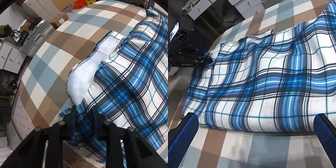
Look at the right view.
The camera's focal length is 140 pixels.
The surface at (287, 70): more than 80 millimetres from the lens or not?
yes
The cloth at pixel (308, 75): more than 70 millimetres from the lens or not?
yes
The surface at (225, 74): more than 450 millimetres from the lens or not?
no
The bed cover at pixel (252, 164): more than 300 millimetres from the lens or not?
no
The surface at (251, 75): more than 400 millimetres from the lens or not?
no
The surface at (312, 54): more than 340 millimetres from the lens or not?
no
